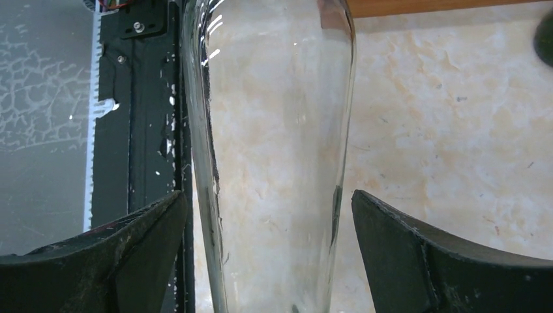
(1) How far is the bottle seen at (269, 48) from where the fingertips are (m)? No need to be exact.
Solution: 0.25 m
